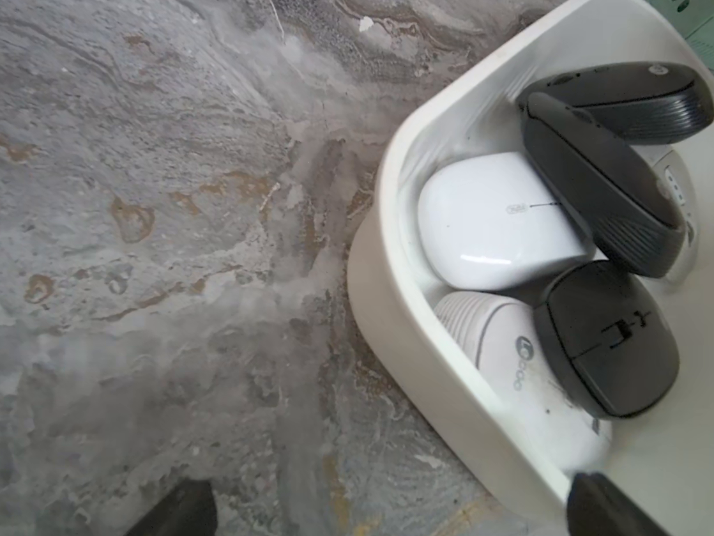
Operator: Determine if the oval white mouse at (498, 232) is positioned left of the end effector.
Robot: no
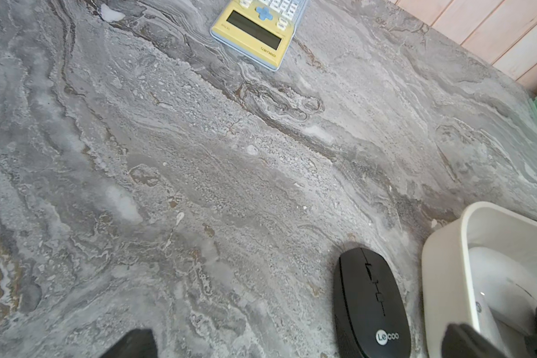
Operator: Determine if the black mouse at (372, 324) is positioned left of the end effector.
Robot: no
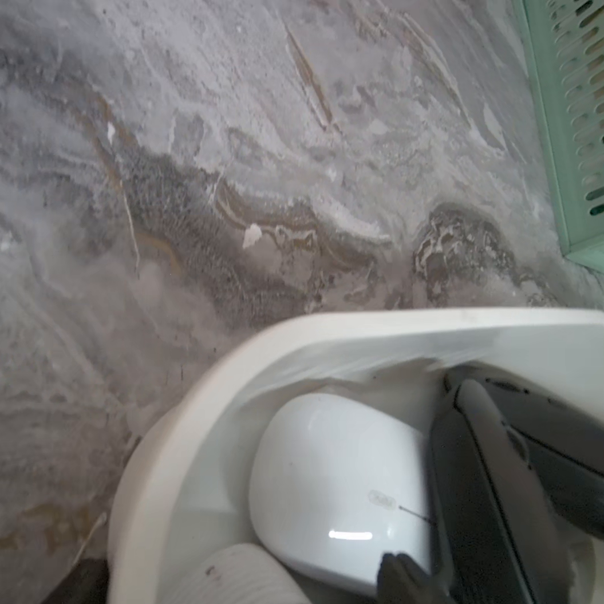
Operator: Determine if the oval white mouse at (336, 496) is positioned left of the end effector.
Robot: no
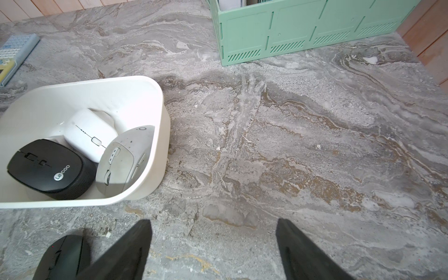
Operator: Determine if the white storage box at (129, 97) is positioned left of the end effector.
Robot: yes
